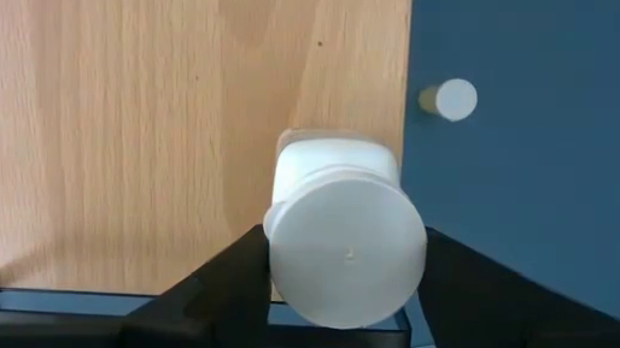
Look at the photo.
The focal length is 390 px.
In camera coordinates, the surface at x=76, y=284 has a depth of 0.189m.
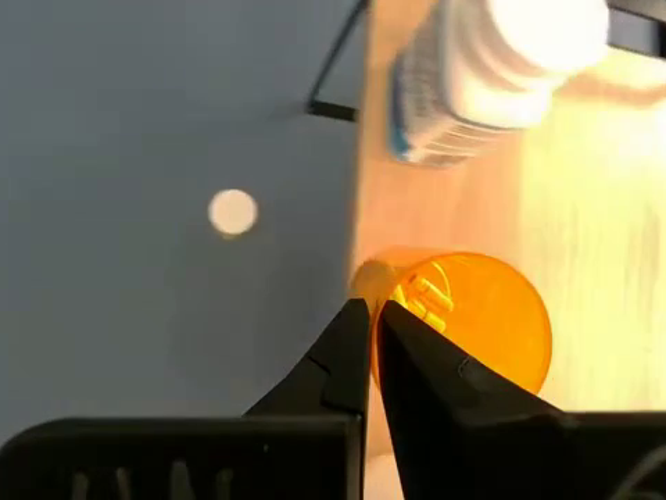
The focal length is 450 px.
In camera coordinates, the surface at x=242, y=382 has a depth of 0.313m.
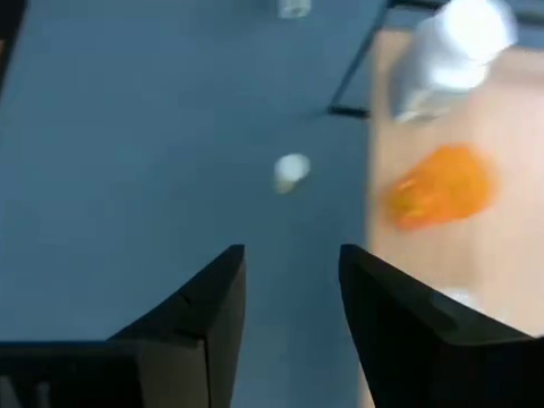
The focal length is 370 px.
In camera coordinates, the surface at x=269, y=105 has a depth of 0.433m.
